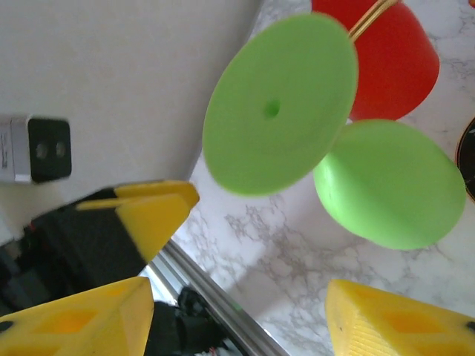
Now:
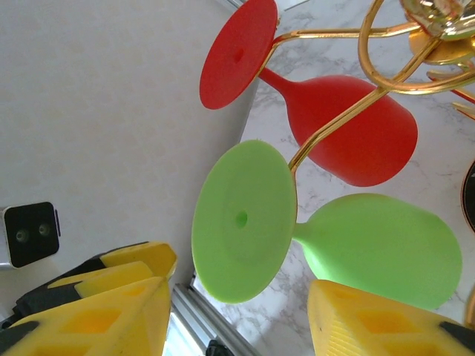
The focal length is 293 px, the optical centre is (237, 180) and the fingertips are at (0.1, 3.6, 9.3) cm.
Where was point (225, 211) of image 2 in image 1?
[249, 100]
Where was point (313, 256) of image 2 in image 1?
[329, 173]
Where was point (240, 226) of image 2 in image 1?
[269, 116]
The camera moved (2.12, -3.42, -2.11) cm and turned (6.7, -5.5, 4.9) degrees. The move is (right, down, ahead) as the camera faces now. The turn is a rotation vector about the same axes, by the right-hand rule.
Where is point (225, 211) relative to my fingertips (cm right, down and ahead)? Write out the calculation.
In image 1: (249, 100)
Lens distortion: small
With the camera's turn undone = (249, 100) rotated by (-6.7, 5.5, -4.9) degrees = (271, 133)
Parallax in y = 133 − 211 = -78 px
Pixels from centre = 133 − 180 = -47 px
Depth = (focal length × move down − pixels from centre × move ahead) / parallax = (293 × (-3.42) − (-47) × (-2.11)) / (-78) = (-1002.06 − 99.17) / (-78) = -1101.23 / (-78) = 14.1 cm
Right of the camera = (x − centre x) × depth / focal length = (225 − 237) × 14.1 / 293 = -0.6 cm
Down from the camera = (y − centre y) × depth / focal length = (211 − 180) × 14.1 / 293 = 1.5 cm
From the fingertips = (right, down, depth) − fingertips = (-0.6, 1.5, 14.1) − (0.1, 3.6, 9.3) = (-0.7, -2.1, 4.8) cm
Would closing now pinch that exact spot? no
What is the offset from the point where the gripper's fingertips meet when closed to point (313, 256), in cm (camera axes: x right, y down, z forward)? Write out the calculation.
In image 1: (329, 173)
Lens distortion: small
With the camera's turn undone = (329, 173) rotated by (-6.7, 5.5, -4.9) degrees = (362, 198)
Parallax in y = 198 − 256 = -58 px
Pixels from centre = 198 − 180 = 18 px
Depth = (focal length × move down − pixels from centre × move ahead) / parallax = (293 × (-3.42) − 18 × (-2.11)) / (-58) = (-1002.06 − (-37.98)) / (-58) = -964.08 / (-58) = 16.6 cm
Right of the camera = (x − centre x) × depth / focal length = (313 − 237) × 16.6 / 293 = 4.3 cm
Down from the camera = (y − centre y) × depth / focal length = (256 − 180) × 16.6 / 293 = 4.3 cm
From the fingertips = (right, down, depth) − fingertips = (4.3, 4.3, 16.6) − (0.1, 3.6, 9.3) = (4.2, 0.7, 7.3) cm
Would closing now pinch that exact spot? no
